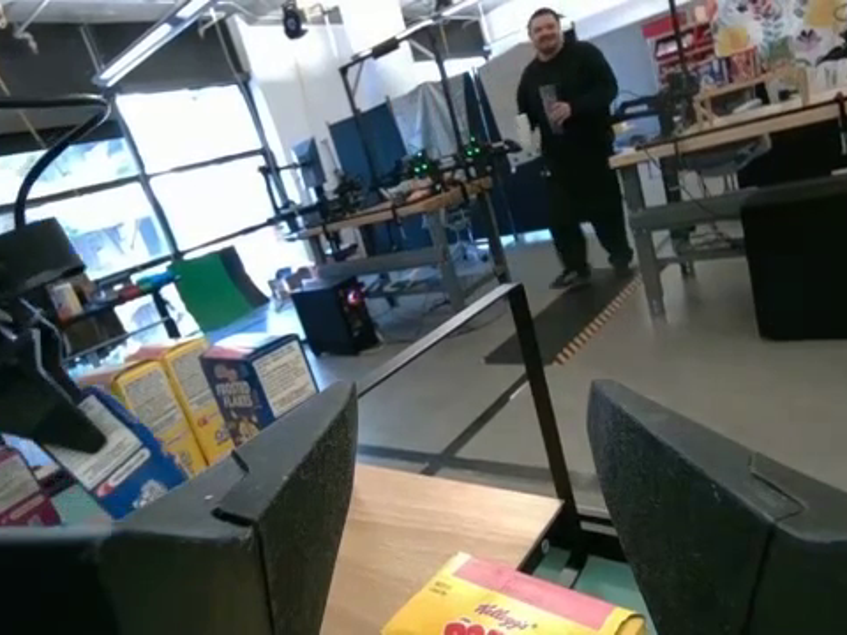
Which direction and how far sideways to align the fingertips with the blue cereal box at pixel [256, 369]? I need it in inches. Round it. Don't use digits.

Left: five inches.

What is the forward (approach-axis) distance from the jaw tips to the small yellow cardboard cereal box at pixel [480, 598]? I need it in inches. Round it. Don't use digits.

Two inches.

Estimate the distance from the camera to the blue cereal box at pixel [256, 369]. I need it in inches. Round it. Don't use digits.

Fifteen inches.

